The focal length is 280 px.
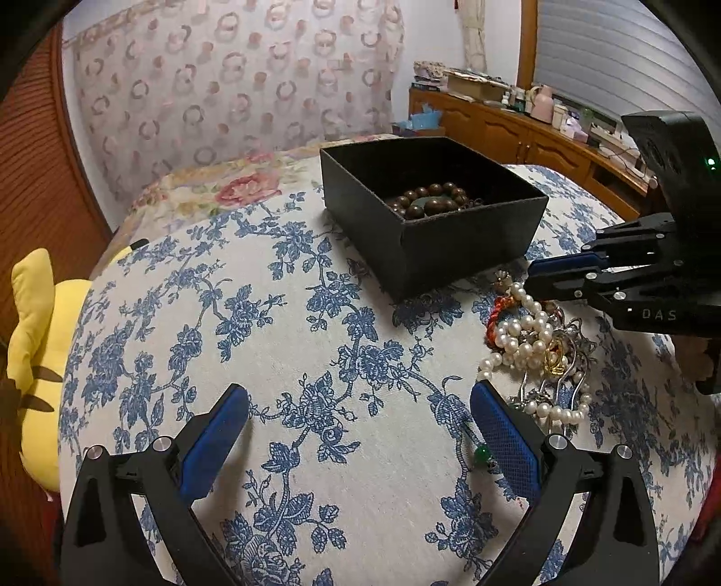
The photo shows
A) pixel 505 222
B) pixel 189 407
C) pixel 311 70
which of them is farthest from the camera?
pixel 311 70

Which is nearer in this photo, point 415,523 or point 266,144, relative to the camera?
point 415,523

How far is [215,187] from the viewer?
3.079 feet

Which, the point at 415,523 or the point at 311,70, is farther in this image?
the point at 311,70

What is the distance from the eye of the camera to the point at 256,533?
8.4cm

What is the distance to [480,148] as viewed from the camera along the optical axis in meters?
1.377

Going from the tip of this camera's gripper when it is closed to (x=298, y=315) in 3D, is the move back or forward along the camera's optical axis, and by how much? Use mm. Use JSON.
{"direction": "forward", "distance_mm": 30}

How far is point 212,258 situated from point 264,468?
0.164m

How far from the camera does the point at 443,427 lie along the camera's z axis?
11.6cm

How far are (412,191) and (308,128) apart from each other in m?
1.905

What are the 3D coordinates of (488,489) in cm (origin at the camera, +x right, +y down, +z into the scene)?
(5.8, 8.2, 9.5)

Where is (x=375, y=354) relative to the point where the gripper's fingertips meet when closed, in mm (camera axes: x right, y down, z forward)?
(8, -10, 12)

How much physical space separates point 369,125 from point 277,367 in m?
2.168

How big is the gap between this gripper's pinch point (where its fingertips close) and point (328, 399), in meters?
0.018

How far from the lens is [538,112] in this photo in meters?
1.047

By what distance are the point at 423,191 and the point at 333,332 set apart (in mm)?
158

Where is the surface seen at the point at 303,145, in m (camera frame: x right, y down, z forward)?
(-0.416, -1.175, 1.745)

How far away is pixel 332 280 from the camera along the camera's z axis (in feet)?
0.584

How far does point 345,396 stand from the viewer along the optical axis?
0.421ft

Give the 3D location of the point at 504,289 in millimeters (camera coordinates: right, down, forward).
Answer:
(95, -12, 166)

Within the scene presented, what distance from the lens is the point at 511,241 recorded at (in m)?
0.170

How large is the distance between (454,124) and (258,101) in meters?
1.305

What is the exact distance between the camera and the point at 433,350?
0.472 feet

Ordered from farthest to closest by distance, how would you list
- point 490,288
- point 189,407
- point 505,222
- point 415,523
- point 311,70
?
point 311,70 → point 490,288 → point 505,222 → point 189,407 → point 415,523

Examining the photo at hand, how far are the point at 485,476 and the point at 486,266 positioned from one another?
0.135 meters

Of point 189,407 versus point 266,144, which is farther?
point 266,144

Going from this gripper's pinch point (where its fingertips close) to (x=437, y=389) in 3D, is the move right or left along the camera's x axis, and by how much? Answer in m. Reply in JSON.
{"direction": "right", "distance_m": 0.038}
